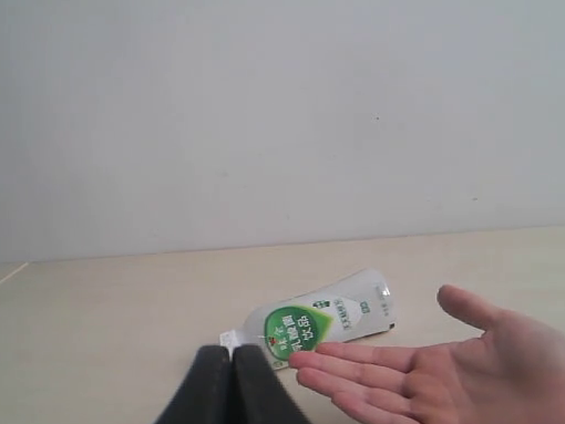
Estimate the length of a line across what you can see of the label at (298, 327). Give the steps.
True span ≈ 6.8 cm
Opposite edges: (264, 340), (330, 316)
Apparent span = √((330 - 264)² + (340 - 316)²) = 70 px
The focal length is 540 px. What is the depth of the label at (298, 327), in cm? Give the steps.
Depth = focal length · true span / apparent span = 540 · 6.8 / 70 = 52.5 cm
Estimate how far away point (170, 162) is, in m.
0.823
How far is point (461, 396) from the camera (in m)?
0.299
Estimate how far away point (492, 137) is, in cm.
63.1
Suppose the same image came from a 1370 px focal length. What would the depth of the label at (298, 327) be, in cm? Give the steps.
Depth = focal length · true span / apparent span = 1370 · 6.8 / 70 = 133.1 cm
